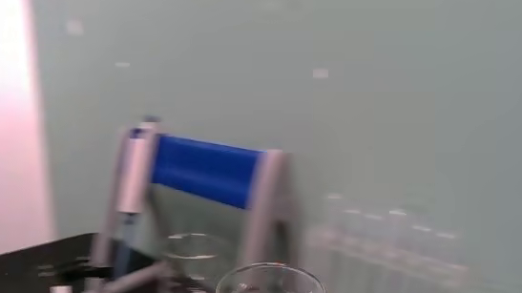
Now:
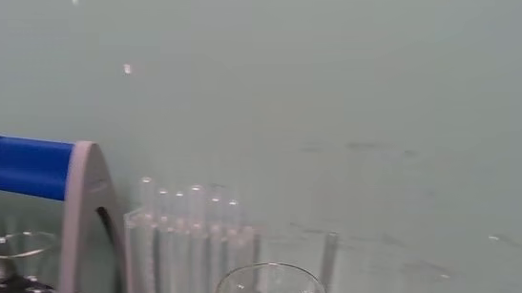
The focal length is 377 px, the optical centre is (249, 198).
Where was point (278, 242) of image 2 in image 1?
[489, 289]
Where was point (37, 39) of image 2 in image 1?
[230, 46]
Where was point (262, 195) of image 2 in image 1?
[475, 228]
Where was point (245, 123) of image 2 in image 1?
[464, 140]
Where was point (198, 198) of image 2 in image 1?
[396, 224]
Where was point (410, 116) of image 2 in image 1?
out of view
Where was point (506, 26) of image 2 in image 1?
out of view
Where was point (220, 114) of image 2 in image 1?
[431, 127]
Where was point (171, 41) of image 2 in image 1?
[378, 43]
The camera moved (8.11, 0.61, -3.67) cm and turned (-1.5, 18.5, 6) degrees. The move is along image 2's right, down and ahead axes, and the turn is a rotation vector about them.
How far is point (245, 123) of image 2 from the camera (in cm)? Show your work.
Same point in image 1: (464, 140)
Lens distortion: small
With the camera's turn undone = (464, 140) rotated by (1.5, -18.5, -6) degrees = (318, 123)
Parallax in x = 318 − 245 = 73 px
Pixels from centre = 318 − 249 = 69 px
Depth = (focal length × move right − pixels from centre × move ahead) / parallax = (377 × 8.11 − 69 × (-3.67)) / 73 = (3057.47 − (-253.23)) / 73 = 3310.7 / 73 = 45.4 cm
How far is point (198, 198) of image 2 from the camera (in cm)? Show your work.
Same point in image 1: (396, 224)
Lens distortion: small
With the camera's turn undone = (396, 224) rotated by (1.5, -18.5, -6) degrees = (269, 204)
Parallax in x = 269 − 198 = 71 px
Pixels from centre = 269 − 249 = 20 px
Depth = (focal length × move right − pixels from centre × move ahead) / parallax = (377 × 8.11 − 20 × (-3.67)) / 71 = (3057.47 − (-73.4)) / 71 = 3130.87 / 71 = 44.1 cm
